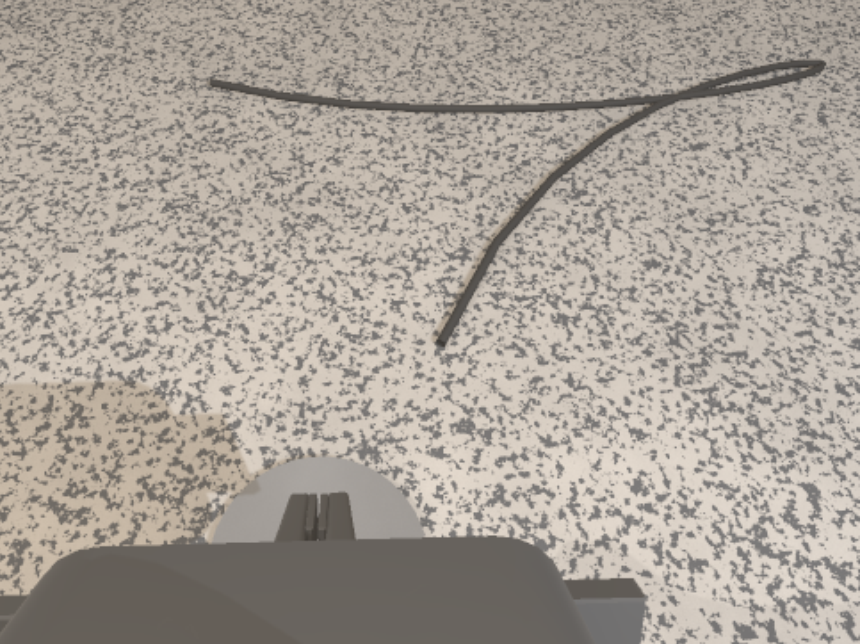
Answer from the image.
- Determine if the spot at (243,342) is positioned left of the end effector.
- Yes.
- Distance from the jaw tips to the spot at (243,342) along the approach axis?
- That'd be 6.2 in.
